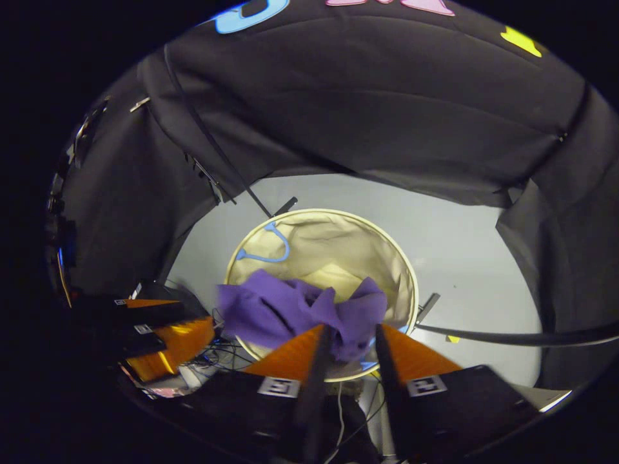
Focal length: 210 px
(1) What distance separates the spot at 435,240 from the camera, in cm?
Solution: Close to 69.1cm.
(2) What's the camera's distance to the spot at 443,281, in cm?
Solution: 60.9cm.
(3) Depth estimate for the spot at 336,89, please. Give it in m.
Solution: Depth: 0.489m.
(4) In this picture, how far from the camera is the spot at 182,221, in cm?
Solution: Approximately 110.9cm.
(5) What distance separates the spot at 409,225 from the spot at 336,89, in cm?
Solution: About 63.3cm, straight-line.
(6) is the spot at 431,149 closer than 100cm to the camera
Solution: Yep
